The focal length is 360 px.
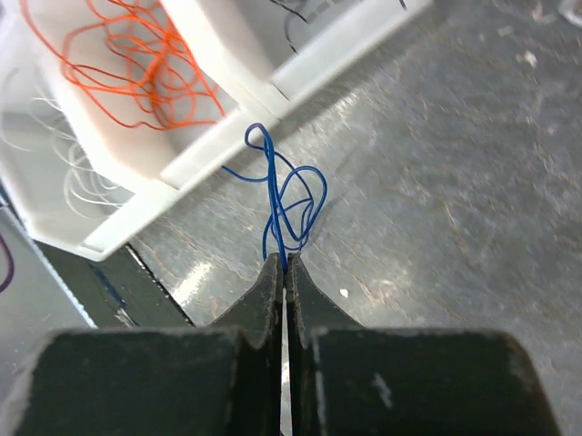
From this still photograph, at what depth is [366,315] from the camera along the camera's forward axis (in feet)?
0.936

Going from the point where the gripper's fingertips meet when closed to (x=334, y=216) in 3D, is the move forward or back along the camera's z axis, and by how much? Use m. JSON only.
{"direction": "forward", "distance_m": 0.133}

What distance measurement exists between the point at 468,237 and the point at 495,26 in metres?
0.136

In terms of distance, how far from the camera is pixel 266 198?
0.304 metres

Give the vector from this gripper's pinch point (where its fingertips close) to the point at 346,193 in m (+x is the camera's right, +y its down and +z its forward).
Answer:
(0.046, -0.038, 0.126)

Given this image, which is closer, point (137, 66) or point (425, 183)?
point (425, 183)

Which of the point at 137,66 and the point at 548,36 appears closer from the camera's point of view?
the point at 548,36

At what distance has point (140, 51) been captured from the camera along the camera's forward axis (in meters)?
0.317

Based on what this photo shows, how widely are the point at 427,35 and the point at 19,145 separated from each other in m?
0.371

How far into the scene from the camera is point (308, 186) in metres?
0.287

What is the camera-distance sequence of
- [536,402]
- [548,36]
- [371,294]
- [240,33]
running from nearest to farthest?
[536,402] < [548,36] < [240,33] < [371,294]

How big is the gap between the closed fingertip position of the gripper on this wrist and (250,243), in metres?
0.172

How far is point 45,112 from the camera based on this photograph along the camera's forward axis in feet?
1.170

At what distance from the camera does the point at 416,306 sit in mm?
268

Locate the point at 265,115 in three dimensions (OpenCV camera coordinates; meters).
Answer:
(-0.017, -0.073, 0.251)

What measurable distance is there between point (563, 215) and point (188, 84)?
297mm

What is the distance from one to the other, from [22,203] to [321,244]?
0.884ft

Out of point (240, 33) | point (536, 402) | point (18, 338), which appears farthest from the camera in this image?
point (18, 338)

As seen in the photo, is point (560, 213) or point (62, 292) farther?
point (62, 292)

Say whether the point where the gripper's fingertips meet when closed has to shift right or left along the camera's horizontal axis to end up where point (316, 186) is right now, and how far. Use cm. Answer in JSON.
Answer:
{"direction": "right", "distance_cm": 2.3}

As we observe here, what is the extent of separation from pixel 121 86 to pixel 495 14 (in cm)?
28.6

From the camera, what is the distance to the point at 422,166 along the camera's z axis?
0.250 metres

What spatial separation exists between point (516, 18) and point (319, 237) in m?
0.194

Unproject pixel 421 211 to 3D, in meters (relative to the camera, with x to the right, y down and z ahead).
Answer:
(0.095, -0.005, 0.256)

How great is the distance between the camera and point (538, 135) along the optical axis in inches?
8.67

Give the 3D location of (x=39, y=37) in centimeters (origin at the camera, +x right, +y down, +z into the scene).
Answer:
(-19.0, -13.8, 26.8)

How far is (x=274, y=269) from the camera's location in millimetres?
122
